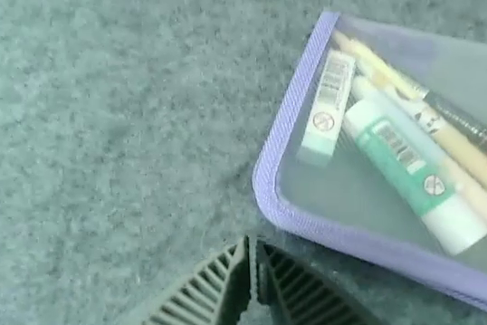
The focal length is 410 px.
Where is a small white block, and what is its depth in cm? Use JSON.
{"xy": [323, 107], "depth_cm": 21.0}
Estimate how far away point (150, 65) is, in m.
0.222
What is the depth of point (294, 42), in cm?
23.1
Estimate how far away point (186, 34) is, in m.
0.231
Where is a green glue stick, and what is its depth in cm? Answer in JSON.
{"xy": [415, 171], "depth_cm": 19.6}
